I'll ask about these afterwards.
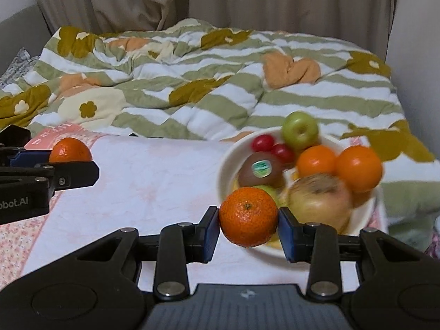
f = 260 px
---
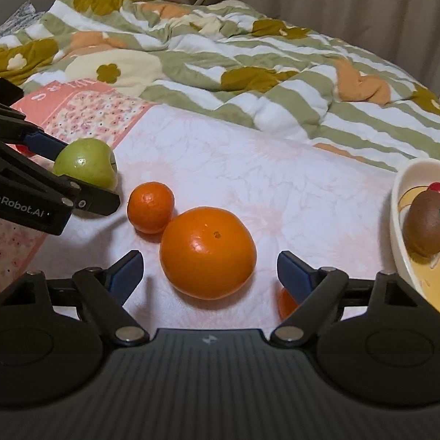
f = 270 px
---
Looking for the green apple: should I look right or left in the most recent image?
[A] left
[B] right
[A] left
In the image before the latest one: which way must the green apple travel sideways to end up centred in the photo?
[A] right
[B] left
[B] left
